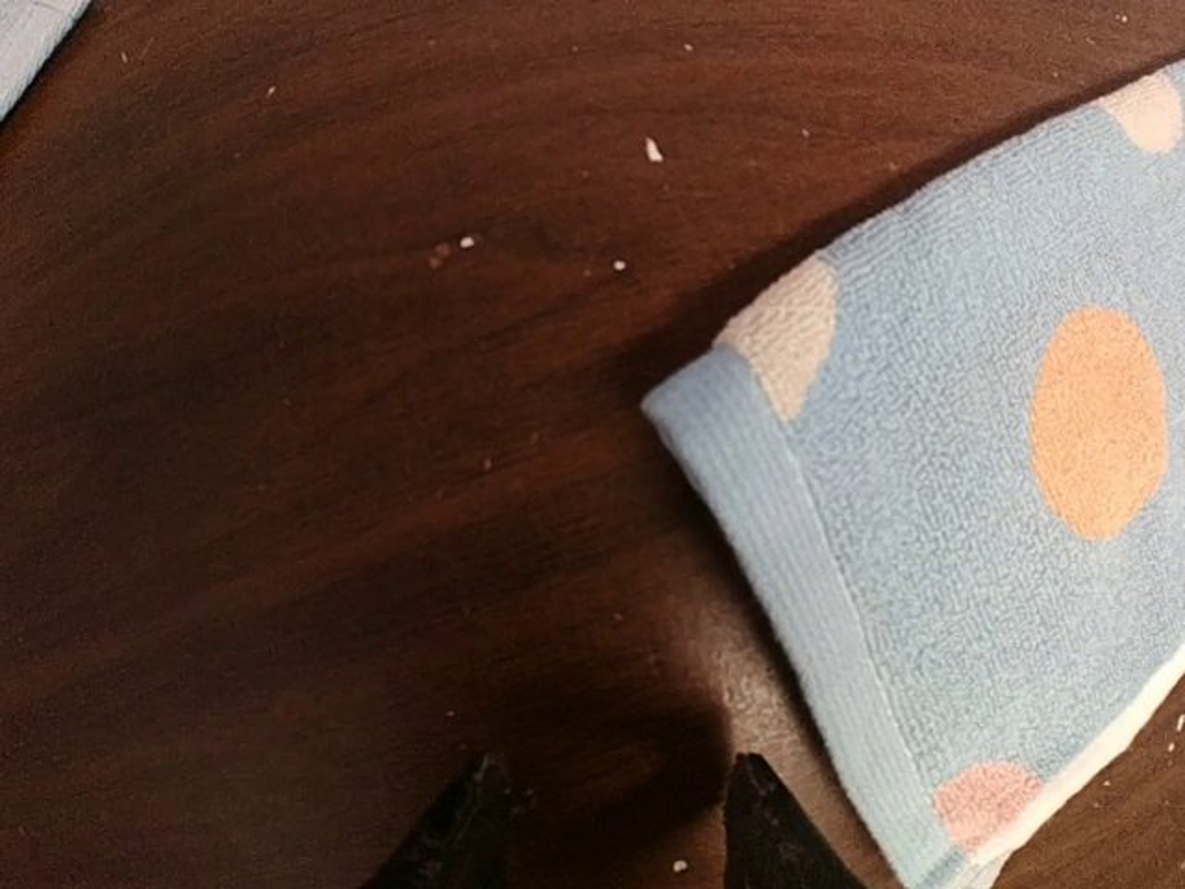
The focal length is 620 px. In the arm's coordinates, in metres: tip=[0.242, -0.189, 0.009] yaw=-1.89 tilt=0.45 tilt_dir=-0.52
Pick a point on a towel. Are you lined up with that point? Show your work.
Towel: pixel (928, 439)
Where the gripper would land: (612, 776)
Error right in the picture ≈ 0.052 m
Error up in the picture ≈ 0.056 m
Picture right, in the arm's axes = (cos(yaw), sin(yaw)) = (cos(-1.89), sin(-1.89)) = (-0.314, -0.949)
Picture up, in the arm's axes = (-sin(yaw), cos(yaw)) = (0.949, -0.314)
Move = error right × picture right + error up × picture up = 0.052 × (-0.314, -0.949) + 0.056 × (0.949, -0.314) = (0.037, -0.067) m
Target = tip + move = (0.242, -0.189) + (0.037, -0.067) = (0.279, -0.256) m
Distance to move = √(0.037² + (-0.067)²) = 0.077 m
Lined up (within 0.02 m)? 0.077 ≥ 0.02, so no
